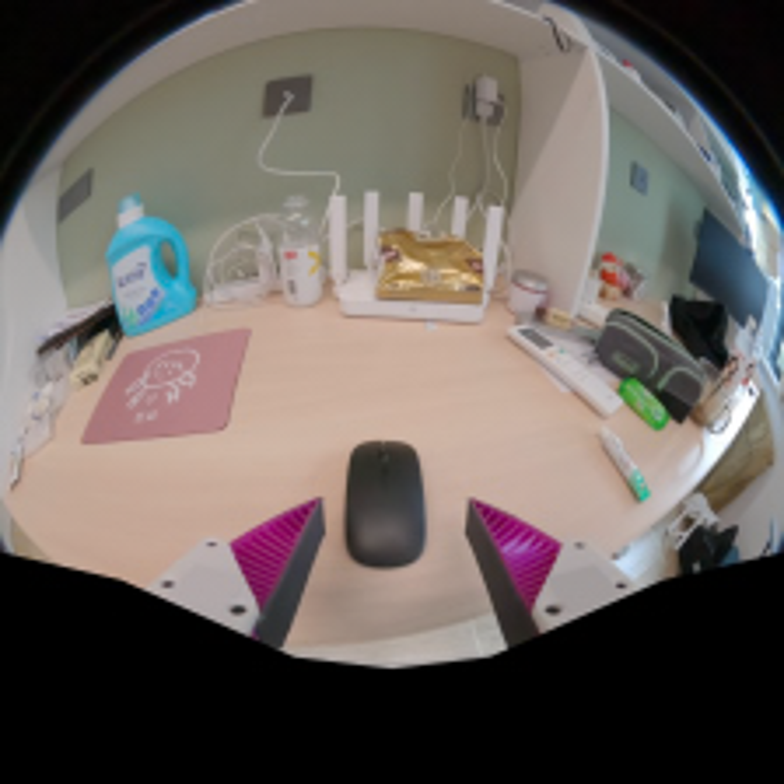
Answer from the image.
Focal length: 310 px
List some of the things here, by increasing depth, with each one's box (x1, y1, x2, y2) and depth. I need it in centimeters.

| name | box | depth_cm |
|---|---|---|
| black computer mouse | [346, 441, 424, 567] | 22.3 |
| white green marker | [598, 427, 651, 500] | 26.1 |
| green plastic object | [620, 378, 668, 430] | 32.3 |
| pink mouse pad | [84, 329, 252, 444] | 32.3 |
| white remote control | [508, 326, 623, 416] | 32.7 |
| gold foil package | [374, 228, 483, 304] | 41.0 |
| clear plastic bottle | [280, 196, 322, 304] | 41.2 |
| small glass jar | [508, 270, 550, 326] | 44.8 |
| white wifi router | [329, 192, 504, 322] | 46.3 |

